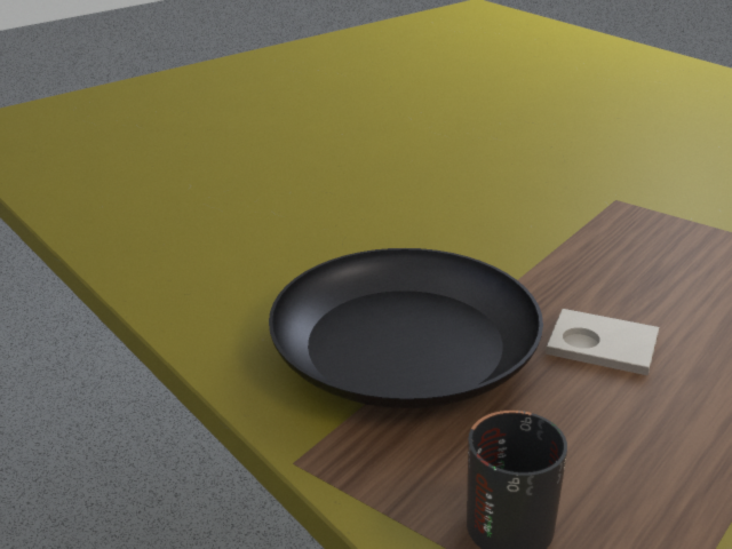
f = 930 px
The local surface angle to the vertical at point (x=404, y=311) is 90°.
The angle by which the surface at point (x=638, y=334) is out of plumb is 90°.
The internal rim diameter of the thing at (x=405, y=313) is 210 mm.
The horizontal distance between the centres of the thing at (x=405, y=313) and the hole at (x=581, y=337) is 141 mm.
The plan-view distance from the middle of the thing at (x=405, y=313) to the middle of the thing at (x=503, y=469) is 208 mm.
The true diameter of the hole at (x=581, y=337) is 29 mm.
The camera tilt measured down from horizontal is 31°.
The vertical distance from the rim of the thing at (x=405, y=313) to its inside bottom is 27 mm.
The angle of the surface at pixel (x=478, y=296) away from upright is 58°.
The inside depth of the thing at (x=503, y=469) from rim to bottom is 63 mm.
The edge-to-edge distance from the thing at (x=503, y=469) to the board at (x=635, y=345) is 163 mm.
